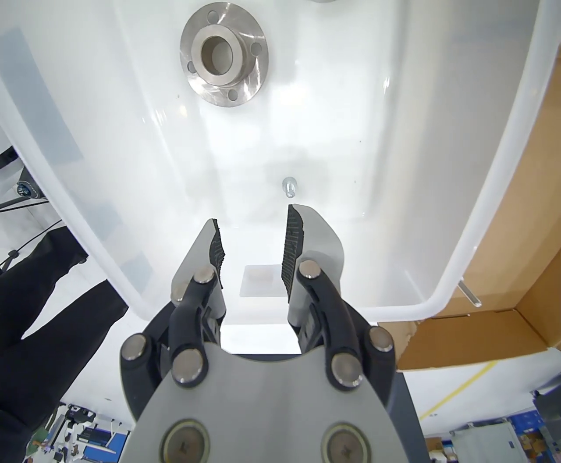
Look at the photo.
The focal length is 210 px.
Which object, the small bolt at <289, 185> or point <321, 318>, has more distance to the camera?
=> small bolt at <289, 185>
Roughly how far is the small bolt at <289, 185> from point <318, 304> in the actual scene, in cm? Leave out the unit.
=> 12.0
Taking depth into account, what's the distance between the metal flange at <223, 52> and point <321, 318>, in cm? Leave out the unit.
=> 15.1
